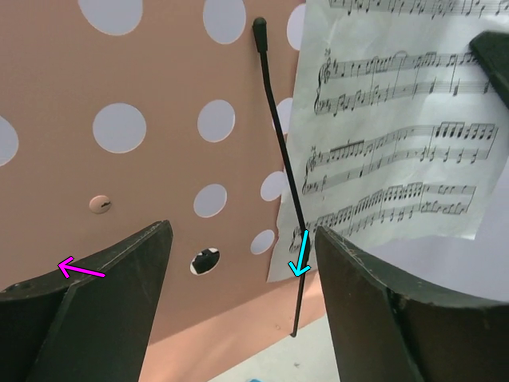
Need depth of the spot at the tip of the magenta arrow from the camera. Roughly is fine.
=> 13 cm
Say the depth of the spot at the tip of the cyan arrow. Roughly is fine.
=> 25 cm
